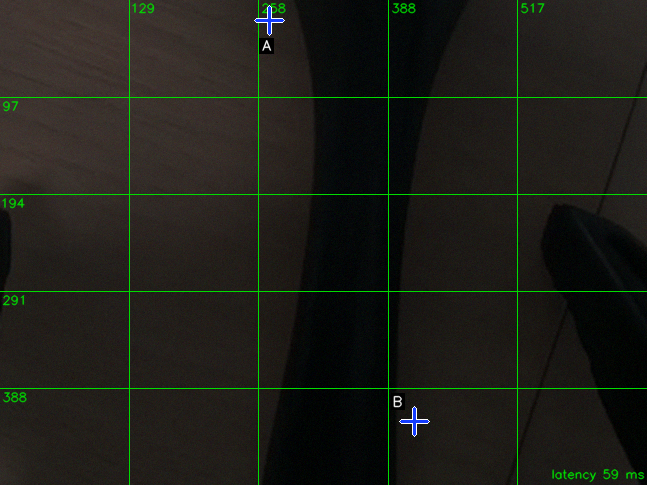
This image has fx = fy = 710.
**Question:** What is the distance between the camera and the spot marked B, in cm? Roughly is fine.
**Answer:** Around 12 cm.

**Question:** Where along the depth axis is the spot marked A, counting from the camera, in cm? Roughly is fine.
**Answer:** Around 14 cm.

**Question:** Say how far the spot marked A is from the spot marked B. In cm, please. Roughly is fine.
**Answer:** Around 8 cm.

